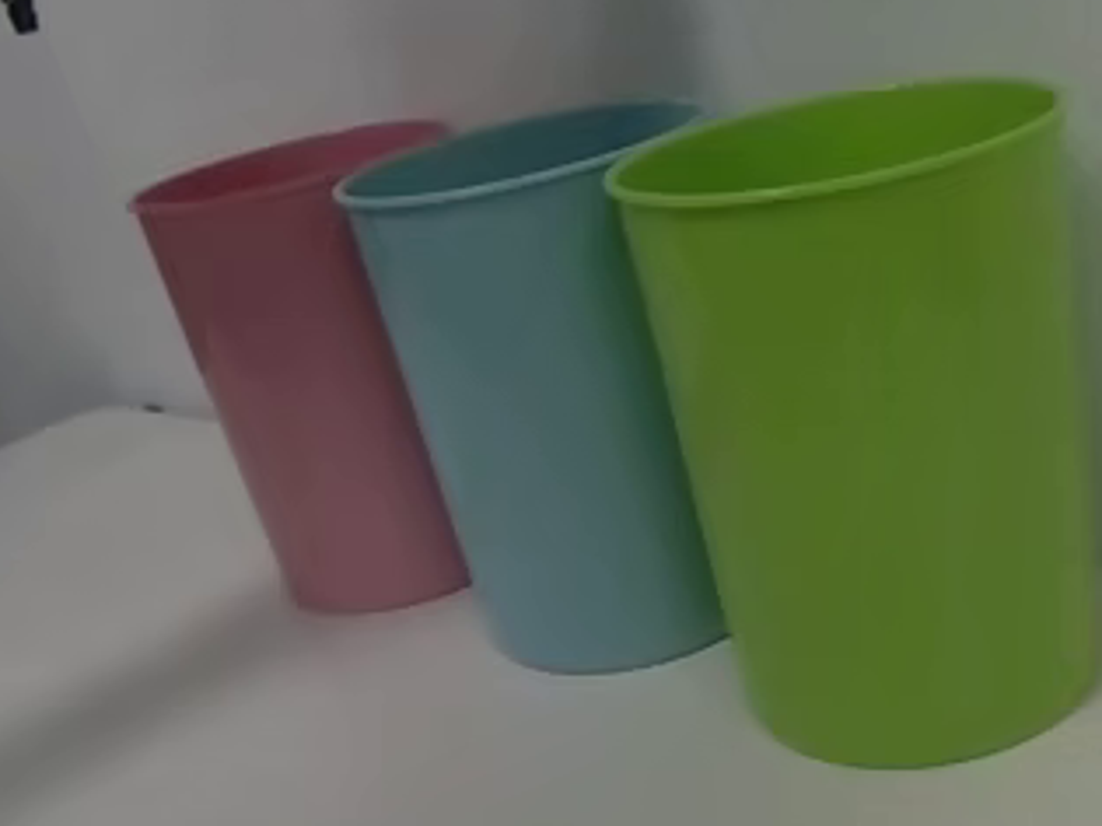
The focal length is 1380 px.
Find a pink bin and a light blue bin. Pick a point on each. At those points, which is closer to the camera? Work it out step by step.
Pink bin: pixel (274, 299), depth ~ 62.2 cm
Light blue bin: pixel (512, 309), depth ~ 52.9 cm
Comparison: 52.9 < 62.2
Answer: light blue bin
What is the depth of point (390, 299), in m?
0.556
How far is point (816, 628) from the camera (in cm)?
49.9
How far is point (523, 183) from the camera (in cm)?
50.4
